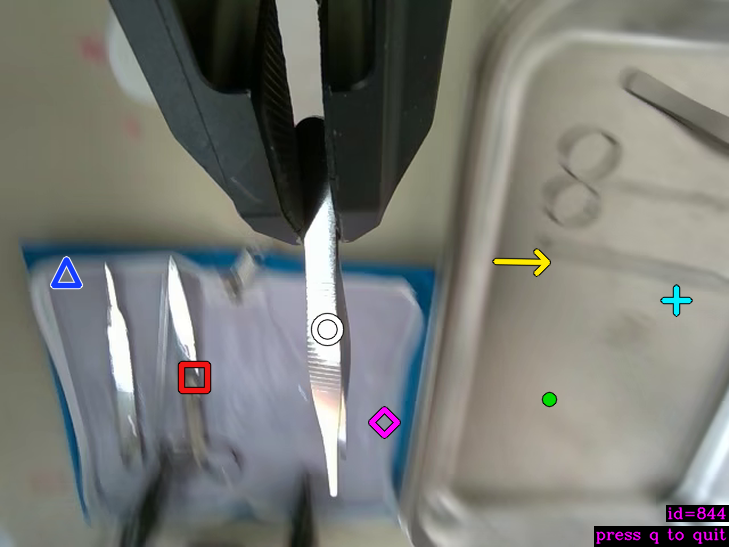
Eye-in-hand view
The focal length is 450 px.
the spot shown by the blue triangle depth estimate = 0.200 m
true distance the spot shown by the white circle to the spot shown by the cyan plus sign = 0.235 m
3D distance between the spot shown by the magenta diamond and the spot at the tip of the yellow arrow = 0.122 m
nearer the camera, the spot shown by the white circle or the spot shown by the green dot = the spot shown by the white circle
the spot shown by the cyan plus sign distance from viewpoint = 0.249 m
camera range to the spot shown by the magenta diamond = 0.248 m
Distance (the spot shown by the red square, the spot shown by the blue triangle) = 0.077 m
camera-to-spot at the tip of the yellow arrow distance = 0.230 m
